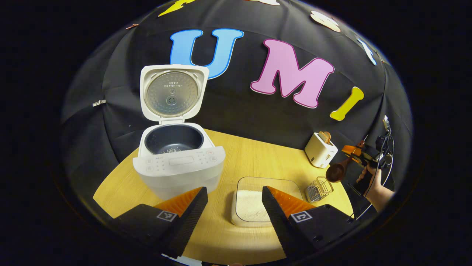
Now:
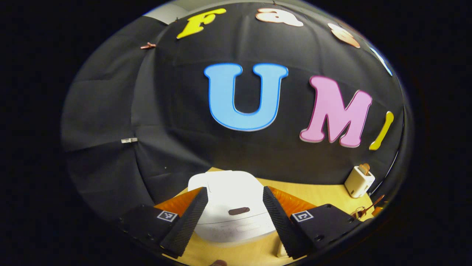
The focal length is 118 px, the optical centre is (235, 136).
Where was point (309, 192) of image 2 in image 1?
[266, 152]
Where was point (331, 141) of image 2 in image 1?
[283, 96]
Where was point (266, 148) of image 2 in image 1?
[218, 99]
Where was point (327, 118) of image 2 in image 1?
[278, 73]
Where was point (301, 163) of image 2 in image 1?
[254, 116]
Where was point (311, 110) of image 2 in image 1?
[262, 65]
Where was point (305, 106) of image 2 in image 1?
[255, 62]
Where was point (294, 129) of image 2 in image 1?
[244, 81]
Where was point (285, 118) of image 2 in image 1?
[238, 72]
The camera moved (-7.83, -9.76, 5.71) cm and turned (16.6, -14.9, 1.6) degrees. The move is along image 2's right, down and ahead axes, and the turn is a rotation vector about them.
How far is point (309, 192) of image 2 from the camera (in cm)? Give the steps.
Match in image 1: (266, 152)
Lens distortion: too large to triangulate
Depth by eye: about 50.7 cm
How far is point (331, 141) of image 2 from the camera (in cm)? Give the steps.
Match in image 1: (283, 96)
Lens distortion: too large to triangulate
Depth by eye: about 39.2 cm
